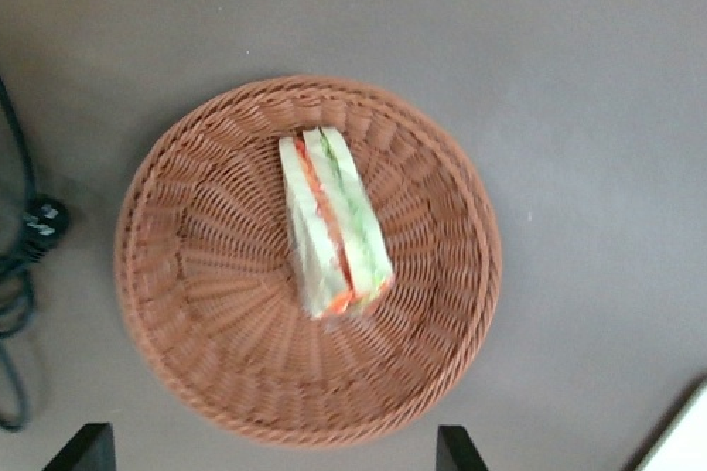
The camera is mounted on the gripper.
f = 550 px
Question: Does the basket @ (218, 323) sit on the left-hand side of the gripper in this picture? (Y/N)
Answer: Y

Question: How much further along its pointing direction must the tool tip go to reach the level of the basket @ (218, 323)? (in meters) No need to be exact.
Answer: approx. 0.30 m

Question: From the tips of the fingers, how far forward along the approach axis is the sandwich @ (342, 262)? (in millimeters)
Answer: approx. 190 mm

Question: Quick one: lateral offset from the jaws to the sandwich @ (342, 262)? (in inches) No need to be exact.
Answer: right: 1 in

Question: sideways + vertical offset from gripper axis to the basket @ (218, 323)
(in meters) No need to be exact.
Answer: left: 0.07 m / down: 0.06 m

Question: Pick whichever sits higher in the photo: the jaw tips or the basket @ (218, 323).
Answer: the basket @ (218, 323)

